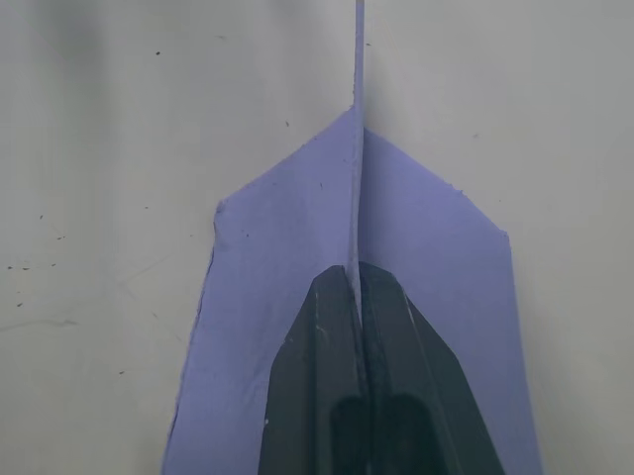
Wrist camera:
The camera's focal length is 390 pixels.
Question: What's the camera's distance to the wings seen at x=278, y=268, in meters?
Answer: 0.104 m

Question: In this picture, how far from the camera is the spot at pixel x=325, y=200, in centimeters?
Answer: 11.2 cm

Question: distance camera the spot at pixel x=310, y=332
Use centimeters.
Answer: 6.9 cm

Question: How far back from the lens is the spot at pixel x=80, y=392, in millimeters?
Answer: 96 mm

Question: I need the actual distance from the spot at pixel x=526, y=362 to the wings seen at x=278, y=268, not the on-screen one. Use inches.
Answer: 2.8 in

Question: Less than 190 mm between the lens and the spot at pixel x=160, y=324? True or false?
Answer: true

